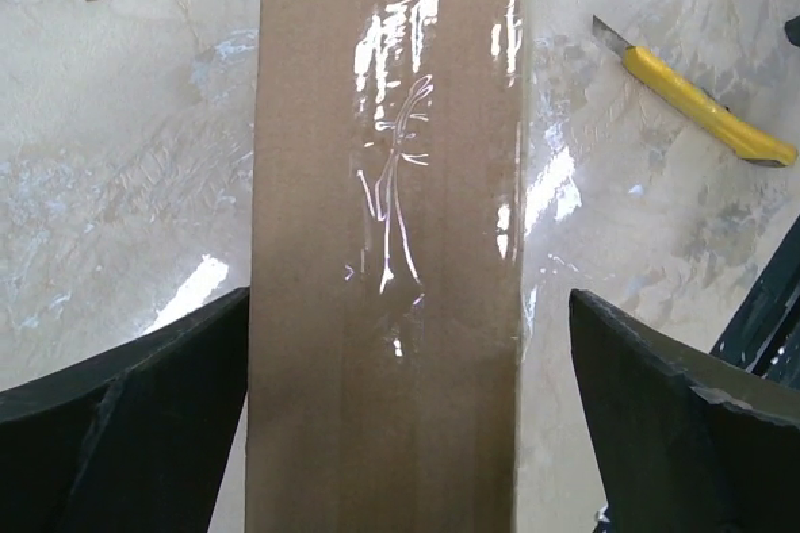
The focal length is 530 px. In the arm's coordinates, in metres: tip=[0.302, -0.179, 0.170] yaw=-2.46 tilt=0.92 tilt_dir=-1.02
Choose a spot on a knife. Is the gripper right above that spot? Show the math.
Knife: pixel (697, 107)
Where the gripper would land: (412, 299)
Gap right in the picture ~ 0.200 m
Gap up in the picture ~ 0.103 m
Picture right, in the arm's axes = (cos(yaw), sin(yaw)) = (cos(-2.46), sin(-2.46)) = (-0.777, -0.630)
Picture up, in the arm's axes = (-sin(yaw), cos(yaw)) = (0.630, -0.777)
Move = gap right * picture right + gap up * picture up = 0.200 * (-0.777, -0.630) + 0.103 * (0.630, -0.777) = (-0.091, -0.206) m
New position = tip + move = (0.302, -0.179) + (-0.091, -0.206) = (0.211, -0.385) m
Distance to move = sqrt((-0.091)**2 + (-0.206)**2) = 0.225 m
Lined up (within 0.02 m)? 0.225 >= 0.02, so no
